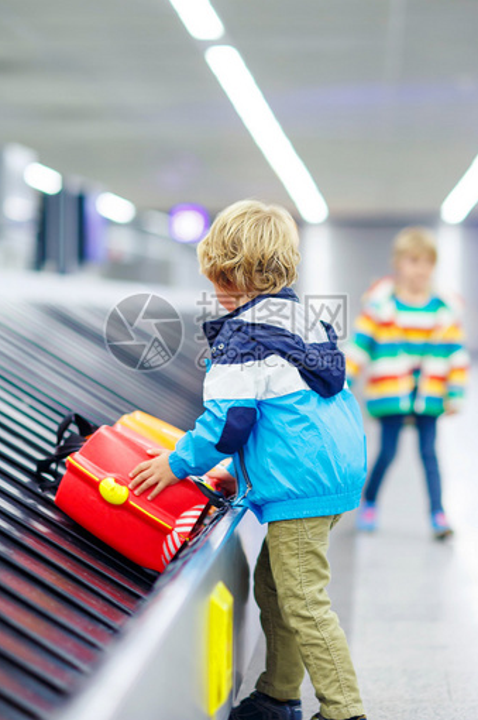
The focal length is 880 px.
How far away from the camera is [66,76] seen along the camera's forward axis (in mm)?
9364

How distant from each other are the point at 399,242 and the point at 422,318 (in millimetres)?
423

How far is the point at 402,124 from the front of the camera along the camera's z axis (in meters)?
11.5

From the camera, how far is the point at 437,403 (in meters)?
4.55

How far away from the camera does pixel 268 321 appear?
2.10 meters

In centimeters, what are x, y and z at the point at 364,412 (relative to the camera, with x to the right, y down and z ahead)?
(150, 63, 1052)

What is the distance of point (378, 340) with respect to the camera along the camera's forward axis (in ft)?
15.4

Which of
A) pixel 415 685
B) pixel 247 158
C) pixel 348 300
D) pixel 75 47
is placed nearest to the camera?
pixel 415 685

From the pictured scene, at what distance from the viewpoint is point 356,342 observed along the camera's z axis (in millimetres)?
4783

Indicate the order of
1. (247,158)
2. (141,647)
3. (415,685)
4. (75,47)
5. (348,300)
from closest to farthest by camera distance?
(141,647) < (415,685) < (75,47) < (247,158) < (348,300)

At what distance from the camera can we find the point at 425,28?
742 centimetres

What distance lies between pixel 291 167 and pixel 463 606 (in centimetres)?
1224

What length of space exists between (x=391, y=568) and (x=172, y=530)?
2.14m

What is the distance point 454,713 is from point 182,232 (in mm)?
18131

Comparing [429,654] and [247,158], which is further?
[247,158]

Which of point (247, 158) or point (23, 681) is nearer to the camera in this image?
point (23, 681)

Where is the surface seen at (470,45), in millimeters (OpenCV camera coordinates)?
(2135, -2896, 8028)

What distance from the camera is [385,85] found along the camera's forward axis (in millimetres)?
9448

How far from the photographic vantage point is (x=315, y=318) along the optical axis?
225 centimetres

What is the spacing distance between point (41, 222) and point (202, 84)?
2.53 m

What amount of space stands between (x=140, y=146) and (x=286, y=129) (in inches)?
111

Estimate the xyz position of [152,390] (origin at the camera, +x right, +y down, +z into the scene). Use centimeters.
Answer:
(-46, 16, 463)

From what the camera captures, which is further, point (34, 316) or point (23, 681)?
point (34, 316)
